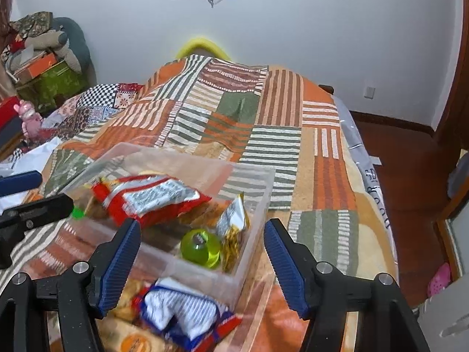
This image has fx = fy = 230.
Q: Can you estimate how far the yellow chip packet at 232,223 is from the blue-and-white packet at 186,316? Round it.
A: They're about 11 centimetres apart.
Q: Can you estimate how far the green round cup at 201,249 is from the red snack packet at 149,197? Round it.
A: They're about 8 centimetres apart.
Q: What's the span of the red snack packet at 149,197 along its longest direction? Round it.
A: Looks like 13 centimetres.
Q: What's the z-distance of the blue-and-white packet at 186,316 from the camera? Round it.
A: Approximately 16 centimetres.
